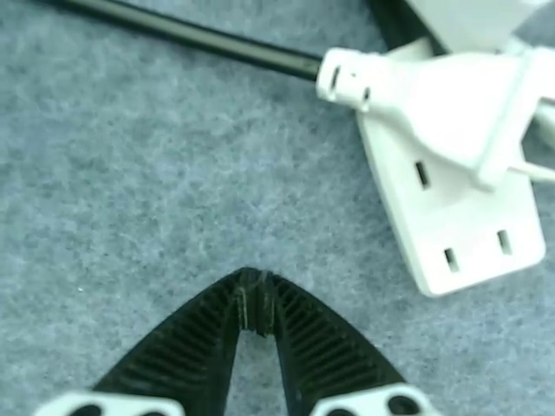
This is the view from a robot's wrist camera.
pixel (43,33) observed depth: 9.6 centimetres
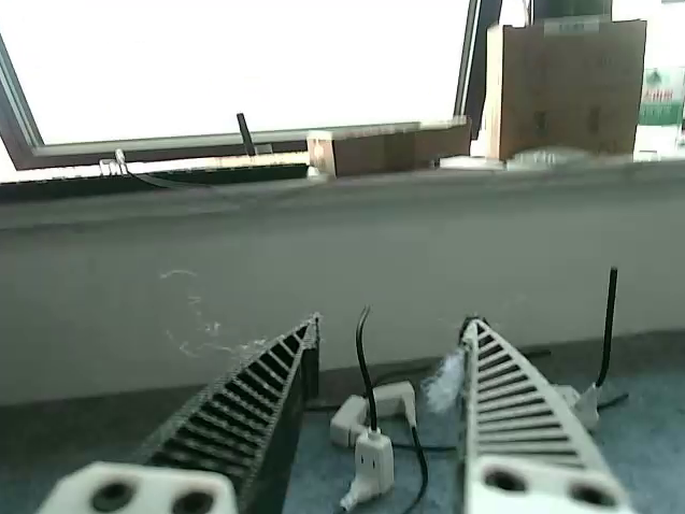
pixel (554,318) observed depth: 67.3 centimetres
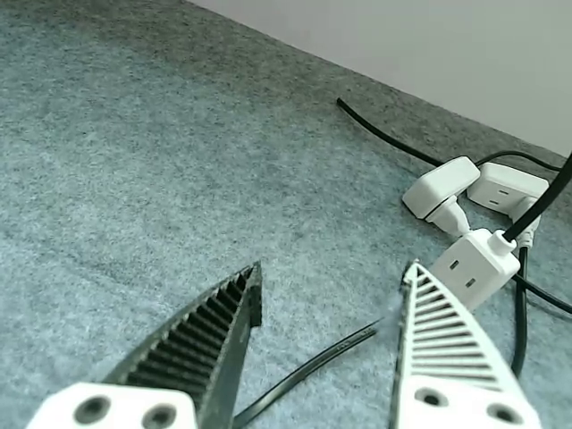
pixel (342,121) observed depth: 34.2 centimetres
